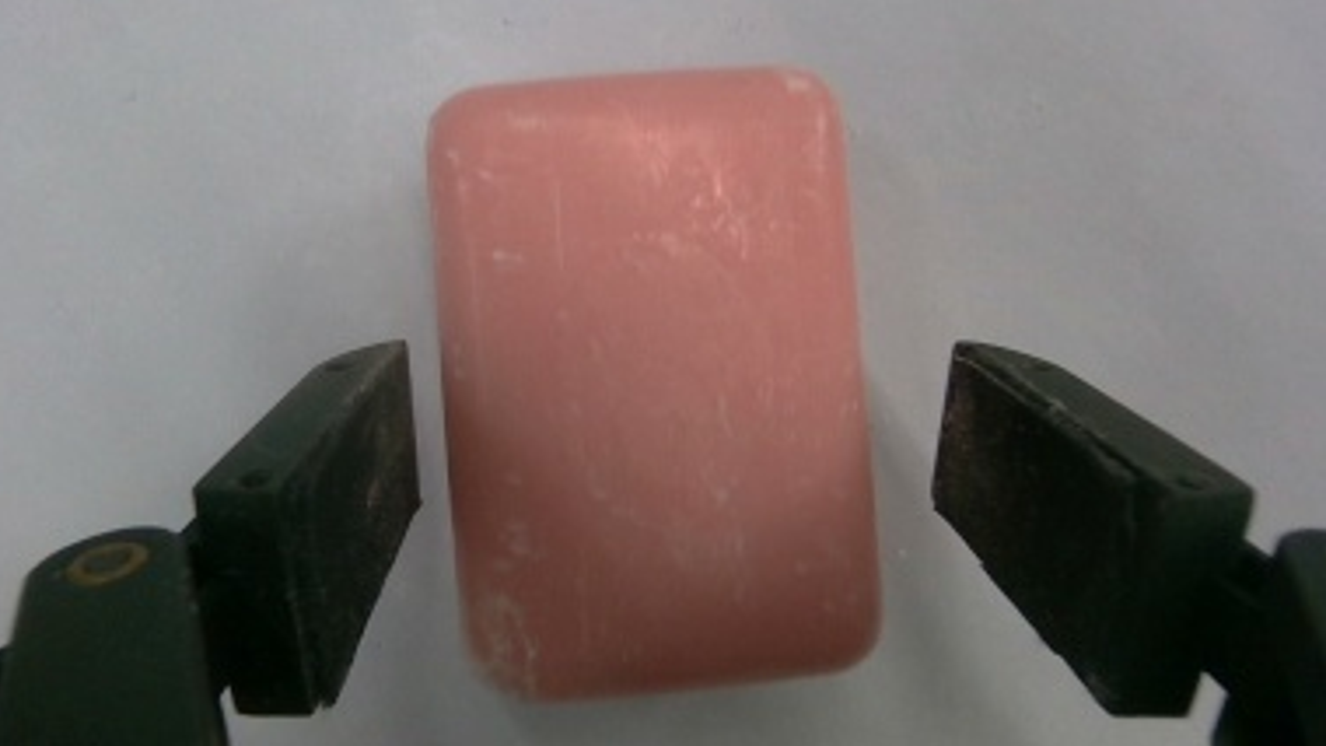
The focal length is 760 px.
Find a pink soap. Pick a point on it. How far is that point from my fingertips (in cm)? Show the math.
Where the fingertips would meet: at (678, 397), depth ≈ 11.2 cm
Pink soap: at (652, 344), depth ≈ 9.2 cm
Forward = object depth − fingertip depth = 9.2 − 11.2 = -2.0 cm
Right of the fingertips ≈ -0.5 cm
Down from the fingertips ≈ -0.8 cm
Straight-line distance = √(forward² + right² + down²) = √((-2.0)² + (-0.5)² + (-0.8)²) = 2.2 cm
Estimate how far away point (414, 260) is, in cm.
11.6
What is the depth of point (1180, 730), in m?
0.100
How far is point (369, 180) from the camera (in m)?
0.116
